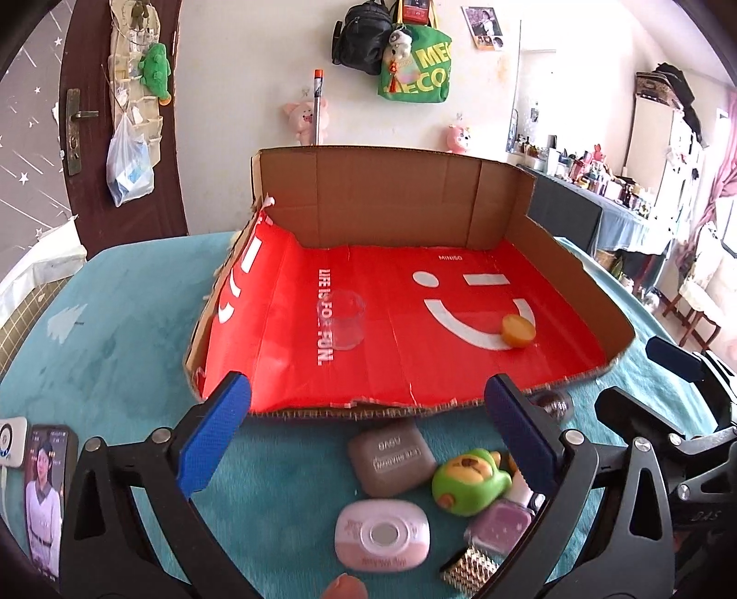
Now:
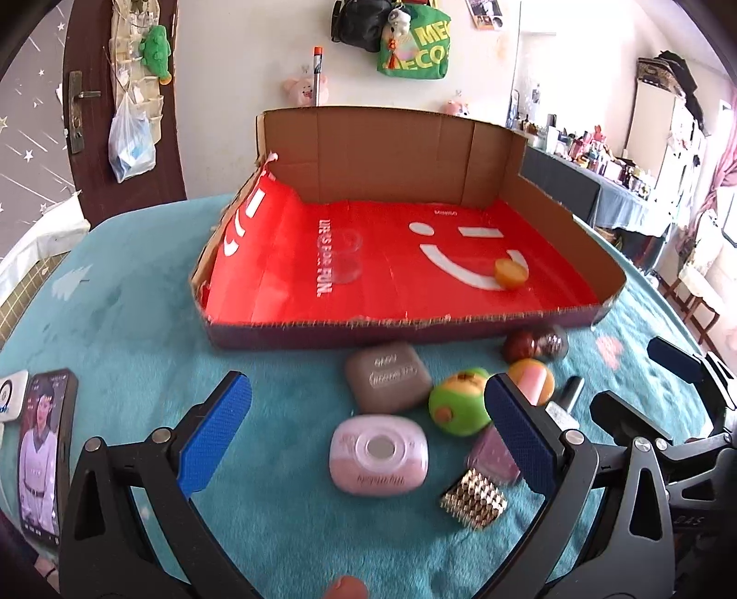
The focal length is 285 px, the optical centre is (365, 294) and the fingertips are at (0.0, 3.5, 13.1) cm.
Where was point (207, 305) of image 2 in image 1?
[203, 391]
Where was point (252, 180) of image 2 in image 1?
[248, 230]
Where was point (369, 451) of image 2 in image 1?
[373, 537]
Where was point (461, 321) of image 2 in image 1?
[467, 405]
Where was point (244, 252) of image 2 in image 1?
[241, 316]
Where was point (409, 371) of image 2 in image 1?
[413, 454]
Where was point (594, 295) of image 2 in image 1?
[601, 349]
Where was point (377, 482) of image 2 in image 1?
[380, 563]
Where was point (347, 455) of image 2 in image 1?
[352, 541]
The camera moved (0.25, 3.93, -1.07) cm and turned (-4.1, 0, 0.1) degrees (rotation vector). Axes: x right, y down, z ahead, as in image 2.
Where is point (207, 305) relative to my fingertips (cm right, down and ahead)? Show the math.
In image 1: (203, 391)
Lens distortion: too large to triangulate
Depth by eye ≈ 15.8 cm
Right of the camera ≈ -9.9 cm
Down from the camera ≈ 0.7 cm
Offset = (right, down, depth) - fingertips = (-9.9, 0.7, 15.8) - (0.0, 3.5, 13.1) = (-9.9, -2.8, 2.7) cm
Between the fingers? no
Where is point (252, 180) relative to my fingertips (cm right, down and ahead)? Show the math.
In image 1: (248, 230)
Lens distortion: too large to triangulate
Depth by eye ≈ 27.5 cm
Right of the camera ≈ -12.3 cm
Down from the camera ≈ -12.4 cm
Offset = (right, down, depth) - fingertips = (-12.3, -12.4, 27.5) - (0.0, 3.5, 13.1) = (-12.3, -15.9, 14.4) cm
Between the fingers? no
